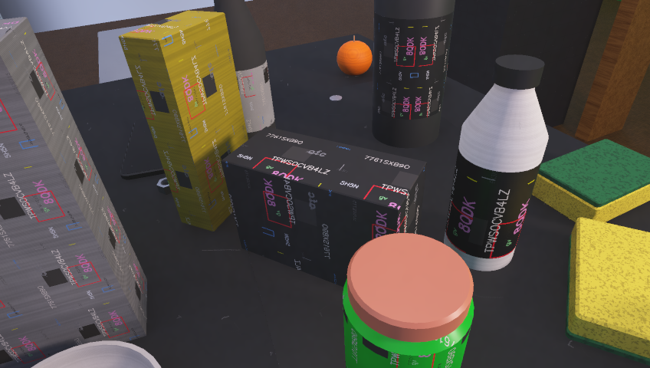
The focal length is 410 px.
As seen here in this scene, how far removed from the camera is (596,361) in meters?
0.276

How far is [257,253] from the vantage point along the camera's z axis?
374 mm

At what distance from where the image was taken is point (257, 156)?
0.327m

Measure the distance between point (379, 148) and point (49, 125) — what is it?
0.367 m

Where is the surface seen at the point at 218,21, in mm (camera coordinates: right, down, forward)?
(-91, -139, 348)

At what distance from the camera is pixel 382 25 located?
0.446 m

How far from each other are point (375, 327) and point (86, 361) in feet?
0.653

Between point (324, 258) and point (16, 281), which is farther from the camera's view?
point (324, 258)

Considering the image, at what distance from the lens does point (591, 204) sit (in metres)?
0.364

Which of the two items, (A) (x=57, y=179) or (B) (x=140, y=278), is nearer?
(A) (x=57, y=179)

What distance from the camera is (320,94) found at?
662 mm

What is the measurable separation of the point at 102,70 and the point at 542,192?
1.259m

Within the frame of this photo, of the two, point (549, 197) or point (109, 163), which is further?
point (109, 163)

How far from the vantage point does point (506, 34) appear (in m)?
1.465

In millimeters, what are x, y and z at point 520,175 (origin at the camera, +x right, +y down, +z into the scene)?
(138, -6, 288)

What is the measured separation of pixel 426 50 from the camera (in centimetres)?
44.2

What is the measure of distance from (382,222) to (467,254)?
0.108 metres
